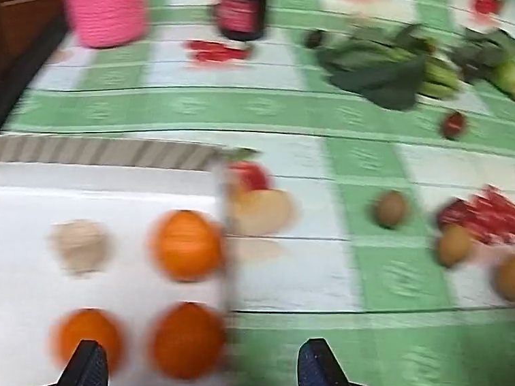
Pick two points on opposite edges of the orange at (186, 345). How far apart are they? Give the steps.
Actual size ≈ 3.1 cm
Endpoints: (178, 379), (197, 304)
Apparent size = √((197 − 178)² + (379 − 304)²) = 77 px
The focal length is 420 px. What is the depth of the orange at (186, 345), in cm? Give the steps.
Depth = focal length × actual size ÷ apparent size = 420 × 3.1 ÷ 77 = 16.9 cm
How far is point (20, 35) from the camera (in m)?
1.114
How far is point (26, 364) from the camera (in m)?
0.172
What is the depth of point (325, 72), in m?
0.345
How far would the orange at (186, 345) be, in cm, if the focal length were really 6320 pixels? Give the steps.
Depth = focal length × actual size ÷ apparent size = 6320 × 3.1 ÷ 77 = 254.4 cm
